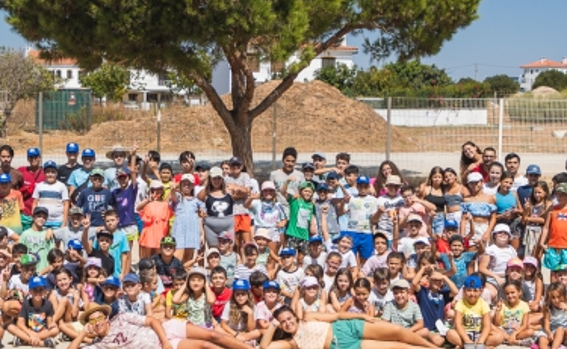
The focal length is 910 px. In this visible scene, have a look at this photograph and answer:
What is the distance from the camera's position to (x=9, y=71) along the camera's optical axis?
51.4 m

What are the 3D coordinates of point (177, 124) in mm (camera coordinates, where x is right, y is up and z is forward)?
(-4569, 2152, 38749)

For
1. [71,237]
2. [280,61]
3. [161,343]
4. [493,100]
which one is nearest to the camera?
[161,343]

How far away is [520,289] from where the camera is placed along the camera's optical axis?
8.91 meters

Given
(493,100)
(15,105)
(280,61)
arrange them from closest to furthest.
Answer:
(280,61) < (493,100) < (15,105)

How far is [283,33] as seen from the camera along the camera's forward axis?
16.3 meters

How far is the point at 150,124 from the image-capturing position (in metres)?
37.0

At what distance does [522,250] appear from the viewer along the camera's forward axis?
10481 mm

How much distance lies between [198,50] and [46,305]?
10.3m

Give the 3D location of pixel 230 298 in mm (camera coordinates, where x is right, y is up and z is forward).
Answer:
(-509, -1181, 8620)

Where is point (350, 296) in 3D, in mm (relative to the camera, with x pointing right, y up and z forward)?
(619, -1158, 8674)

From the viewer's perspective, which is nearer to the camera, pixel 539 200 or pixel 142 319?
pixel 142 319

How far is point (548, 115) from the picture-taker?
22.0 m

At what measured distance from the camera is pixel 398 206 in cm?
1058

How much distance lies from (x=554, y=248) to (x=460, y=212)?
1.07m

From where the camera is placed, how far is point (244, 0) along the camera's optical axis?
16281 millimetres

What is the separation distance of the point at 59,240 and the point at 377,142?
2830 cm

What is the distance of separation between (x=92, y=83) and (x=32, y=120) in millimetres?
14209

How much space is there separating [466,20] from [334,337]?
42.7 ft

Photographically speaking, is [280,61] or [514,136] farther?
[514,136]

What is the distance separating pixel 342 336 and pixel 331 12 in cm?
1060

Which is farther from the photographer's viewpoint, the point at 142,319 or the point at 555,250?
the point at 555,250

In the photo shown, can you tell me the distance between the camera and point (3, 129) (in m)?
27.4
